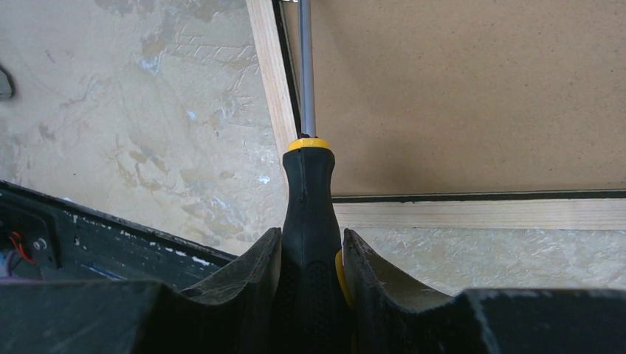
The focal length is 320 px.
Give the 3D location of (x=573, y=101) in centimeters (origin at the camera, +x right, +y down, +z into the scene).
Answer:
(10.9, -3.4, 13.5)

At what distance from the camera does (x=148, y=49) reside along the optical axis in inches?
8.78

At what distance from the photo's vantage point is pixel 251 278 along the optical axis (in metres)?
0.08

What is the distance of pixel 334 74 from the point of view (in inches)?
6.72

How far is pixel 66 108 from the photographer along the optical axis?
27.9 centimetres

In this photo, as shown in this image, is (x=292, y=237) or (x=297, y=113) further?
(x=297, y=113)

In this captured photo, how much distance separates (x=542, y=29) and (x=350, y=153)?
0.344 feet

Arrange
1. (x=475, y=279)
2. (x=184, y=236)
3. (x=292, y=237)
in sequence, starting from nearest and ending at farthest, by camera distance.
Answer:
(x=292, y=237), (x=475, y=279), (x=184, y=236)

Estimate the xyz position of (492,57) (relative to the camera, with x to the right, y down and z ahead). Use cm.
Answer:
(7.6, -5.5, 14.0)

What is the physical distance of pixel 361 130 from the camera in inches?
7.05

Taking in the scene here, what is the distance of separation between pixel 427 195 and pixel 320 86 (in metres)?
0.09

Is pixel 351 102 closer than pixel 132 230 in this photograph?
Yes

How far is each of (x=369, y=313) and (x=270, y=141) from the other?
6.21 inches

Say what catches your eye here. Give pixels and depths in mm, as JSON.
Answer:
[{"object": "yellow collar", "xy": [309, 143], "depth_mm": 123}]

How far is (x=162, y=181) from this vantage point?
0.859ft

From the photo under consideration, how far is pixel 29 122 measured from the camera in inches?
12.07

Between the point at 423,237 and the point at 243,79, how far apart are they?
0.487ft

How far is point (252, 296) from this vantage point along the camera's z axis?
2.75 inches
